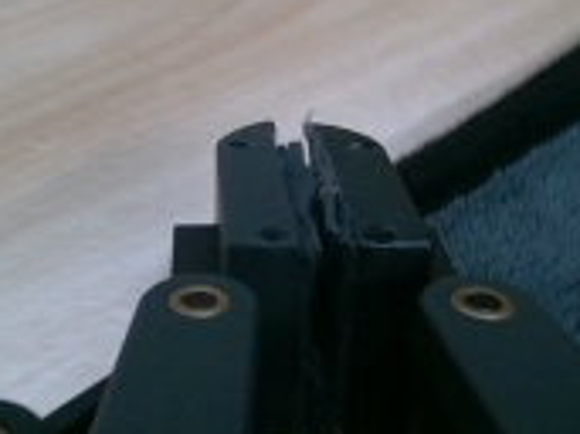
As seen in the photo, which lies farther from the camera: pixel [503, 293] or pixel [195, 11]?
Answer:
pixel [195, 11]
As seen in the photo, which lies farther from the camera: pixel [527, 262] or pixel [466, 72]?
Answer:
pixel [466, 72]
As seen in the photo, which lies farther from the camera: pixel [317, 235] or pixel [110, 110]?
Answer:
pixel [110, 110]
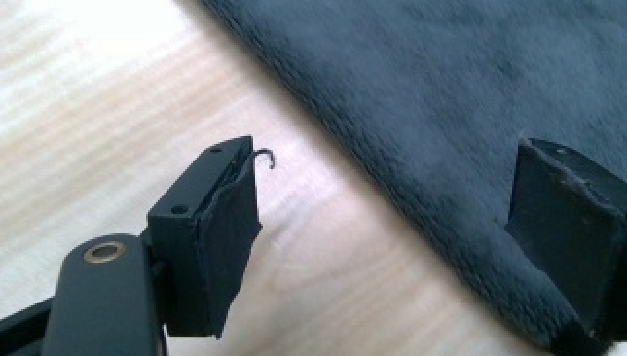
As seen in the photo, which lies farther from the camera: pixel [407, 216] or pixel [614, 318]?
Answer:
pixel [407, 216]
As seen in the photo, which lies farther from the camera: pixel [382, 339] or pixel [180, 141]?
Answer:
pixel [180, 141]
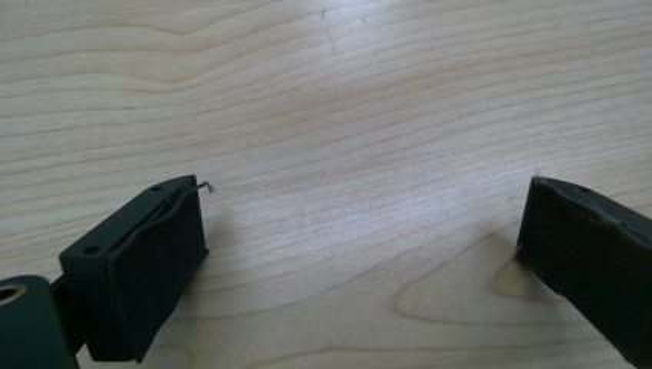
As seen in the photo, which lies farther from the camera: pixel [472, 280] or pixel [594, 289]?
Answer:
pixel [472, 280]
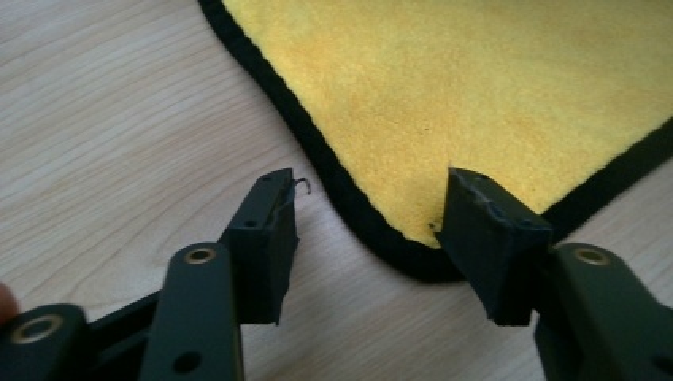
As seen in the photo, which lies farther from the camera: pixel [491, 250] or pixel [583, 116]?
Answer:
pixel [583, 116]
